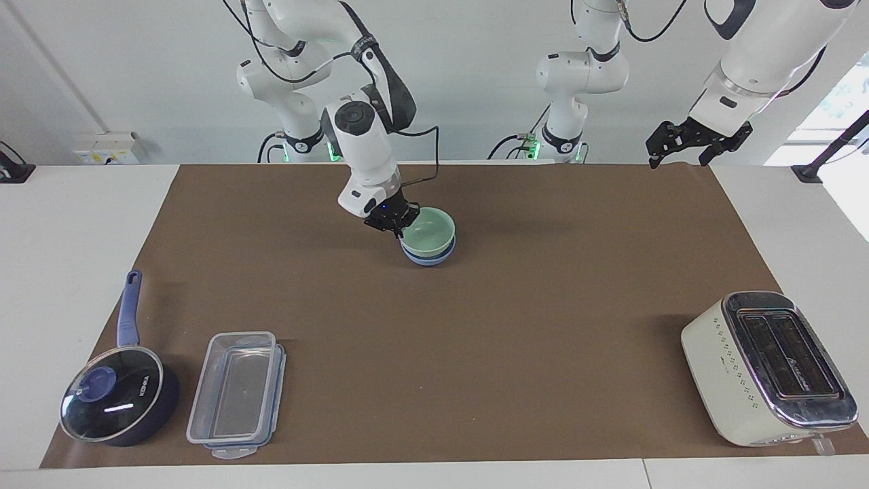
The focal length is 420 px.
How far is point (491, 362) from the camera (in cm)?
90.1
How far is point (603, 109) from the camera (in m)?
1.86
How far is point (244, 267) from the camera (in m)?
1.02
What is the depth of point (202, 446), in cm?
78.8
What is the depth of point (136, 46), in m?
1.55
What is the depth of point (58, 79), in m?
1.62
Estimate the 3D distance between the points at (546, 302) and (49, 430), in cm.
104.6
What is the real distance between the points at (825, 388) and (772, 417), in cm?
11.8
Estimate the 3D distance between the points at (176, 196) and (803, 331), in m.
1.48
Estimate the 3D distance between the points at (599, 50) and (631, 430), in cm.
89.6
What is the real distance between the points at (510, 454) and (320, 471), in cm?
35.8
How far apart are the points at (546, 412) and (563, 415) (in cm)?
3.4
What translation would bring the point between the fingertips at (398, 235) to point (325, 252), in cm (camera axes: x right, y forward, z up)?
-19.2, 6.9, -4.3
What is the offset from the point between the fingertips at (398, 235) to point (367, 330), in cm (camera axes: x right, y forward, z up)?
-6.6, -4.9, -21.5
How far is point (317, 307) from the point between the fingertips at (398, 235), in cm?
25.2
